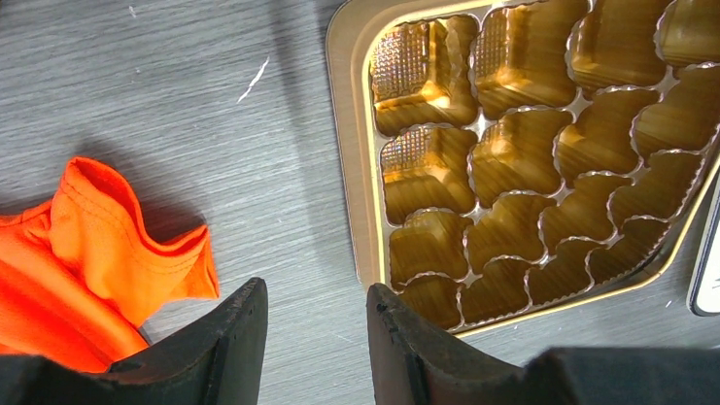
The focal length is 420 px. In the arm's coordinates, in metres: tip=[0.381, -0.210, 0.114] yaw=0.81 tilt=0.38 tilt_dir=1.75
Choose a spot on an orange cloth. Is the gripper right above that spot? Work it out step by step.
Orange cloth: pixel (43, 282)
Going straight down, the gripper lands at: (277, 176)
Error right in the picture ~ -0.127 m
Error up in the picture ~ -0.042 m
Picture right, in the arm's axes = (cos(yaw), sin(yaw)) = (cos(0.81), sin(0.81)) = (0.689, 0.724)
Picture up, in the arm's axes = (-sin(yaw), cos(yaw)) = (-0.724, 0.689)
Move = error right * picture right + error up * picture up = -0.127 * (0.689, 0.724) + (-0.042) * (-0.724, 0.689) = (-0.057, -0.121) m
New position = tip + move = (0.381, -0.210) + (-0.057, -0.121) = (0.324, -0.331) m
Distance to move = sqrt((-0.057)**2 + (-0.121)**2) = 0.134 m
Lined up (within 0.02 m)? 0.134 >= 0.02, so no
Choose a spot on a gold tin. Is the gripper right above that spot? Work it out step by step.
Gold tin: pixel (535, 133)
Going straight down, the gripper lands at: (277, 176)
Error right in the picture ~ 0.123 m
Error up in the picture ~ 0.027 m
Picture right, in the arm's axes = (cos(yaw), sin(yaw)) = (cos(0.81), sin(0.81)) = (0.689, 0.724)
Picture up, in the arm's axes = (-sin(yaw), cos(yaw)) = (-0.724, 0.689)
Move = error right * picture right + error up * picture up = 0.123 * (0.689, 0.724) + 0.027 * (-0.724, 0.689) = (0.065, 0.108) m
New position = tip + move = (0.381, -0.210) + (0.065, 0.108) = (0.446, -0.102) m
Distance to move = sqrt(0.065**2 + 0.108**2) = 0.126 m
Lined up (within 0.02 m)? 0.126 >= 0.02, so no
